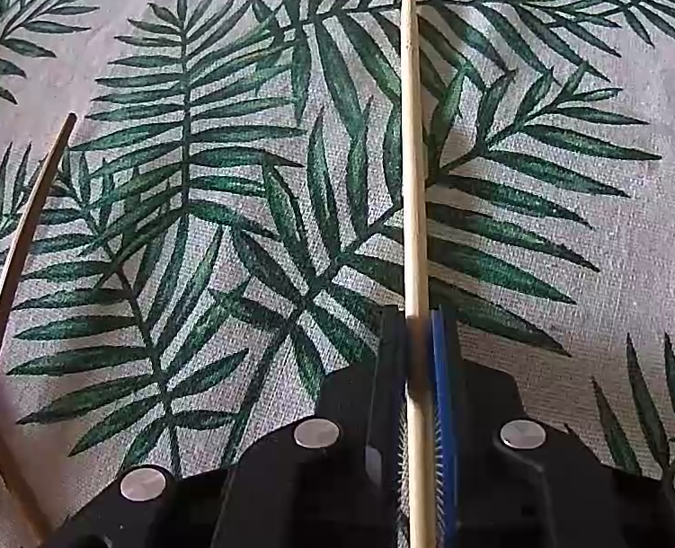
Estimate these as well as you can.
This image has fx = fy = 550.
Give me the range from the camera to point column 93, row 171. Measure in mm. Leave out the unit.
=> 159
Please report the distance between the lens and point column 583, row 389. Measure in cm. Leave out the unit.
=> 11.9
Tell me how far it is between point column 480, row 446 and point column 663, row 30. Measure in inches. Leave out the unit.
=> 6.2
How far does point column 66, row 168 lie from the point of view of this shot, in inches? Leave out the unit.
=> 6.4
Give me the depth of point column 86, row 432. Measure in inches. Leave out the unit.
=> 5.2
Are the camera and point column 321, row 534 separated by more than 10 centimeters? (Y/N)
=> N.
